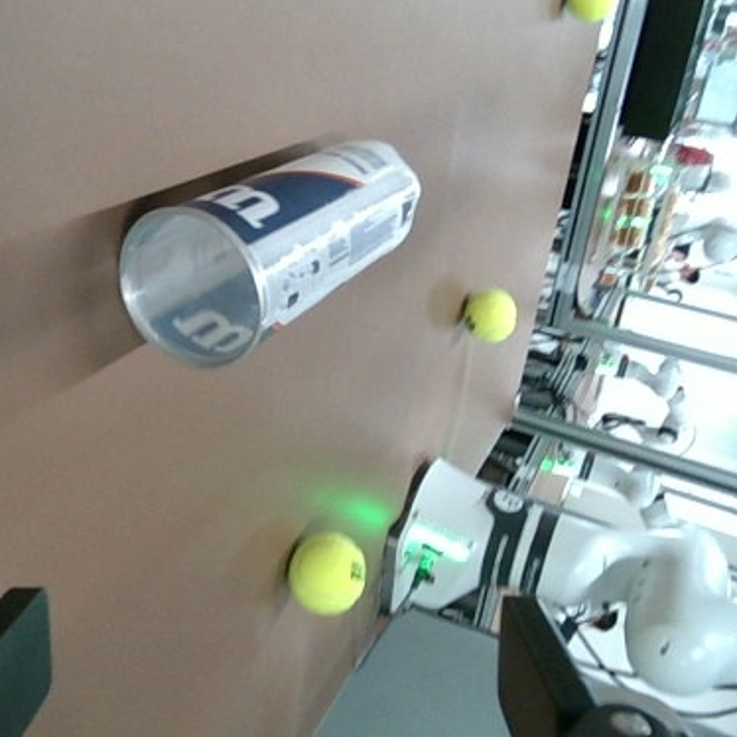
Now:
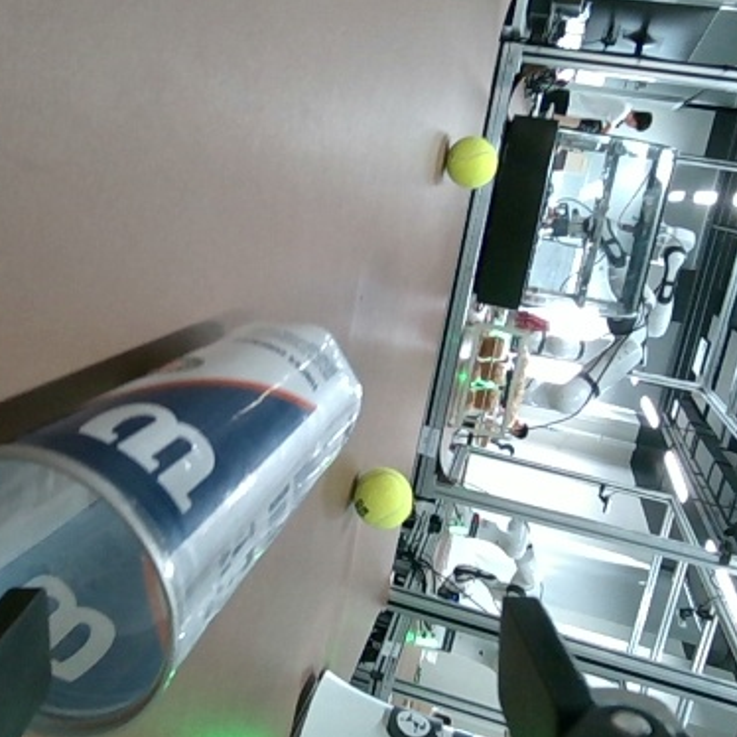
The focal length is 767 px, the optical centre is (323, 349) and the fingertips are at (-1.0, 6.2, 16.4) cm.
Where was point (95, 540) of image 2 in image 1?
[225, 281]
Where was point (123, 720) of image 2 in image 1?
[225, 362]
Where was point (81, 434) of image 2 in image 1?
[217, 203]
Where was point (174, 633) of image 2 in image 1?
[260, 320]
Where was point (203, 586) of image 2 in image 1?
[280, 294]
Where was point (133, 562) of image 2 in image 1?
[244, 292]
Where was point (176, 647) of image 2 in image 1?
[260, 327]
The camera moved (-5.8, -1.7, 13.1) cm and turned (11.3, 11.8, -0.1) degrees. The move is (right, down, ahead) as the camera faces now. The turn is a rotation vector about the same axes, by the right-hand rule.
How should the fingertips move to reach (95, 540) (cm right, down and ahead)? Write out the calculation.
Same point in image 1: (225, 281)
Lens distortion: small
Without the rotation = (225, 281) rotated by (-11.3, -11.8, 0.1) degrees = (57, 433)
Disparity in y = 433 - 540 = -107 px
Pixels from centre = 433 - 349 = 84 px
Depth = (focal length × move down - pixels from centre × move ahead) / disparity = (767 × (-1.7) - 84 × 13.1) / (-107) = (-1303.9 - 1100.4) / (-107) = -2404.3 / (-107) = 22.5 cm
Right of the camera = (x - centre x) × depth / focal length = (95 - 323) × 22.5 / 767 = -6.7 cm
Down from the camera = (y - centre y) × depth / focal length = (540 - 349) × 22.5 / 767 = 5.6 cm
Offset = (right, down, depth) - fingertips = (-6.7, 5.6, 22.5) - (-1.0, 6.2, 16.4) = (-5.7, -0.6, 6.1) cm
Between the fingers? no
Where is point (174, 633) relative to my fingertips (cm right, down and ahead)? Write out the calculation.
Same point in image 1: (260, 320)
Lens distortion: small
Without the rotation = (260, 320) rotated by (-11.3, -11.8, 0.1) degrees = (93, 475)
Disparity in y = 475 - 633 = -158 px
Pixels from centre = 475 - 349 = 126 px
Depth = (focal length × move down - pixels from centre × move ahead) / disparity = (767 × (-1.7) - 126 × 13.1) / (-158) = (-1303.9 - 1650.6) / (-158) = -2954.5 / (-158) = 18.7 cm
Right of the camera = (x - centre x) × depth / focal length = (174 - 323) × 18.7 / 767 = -3.6 cm
Down from the camera = (y - centre y) × depth / focal length = (633 - 349) × 18.7 / 767 = 6.9 cm
Offset = (right, down, depth) - fingertips = (-3.6, 6.9, 18.7) - (-1.0, 6.2, 16.4) = (-2.6, 0.7, 2.3) cm
Between the fingers? no
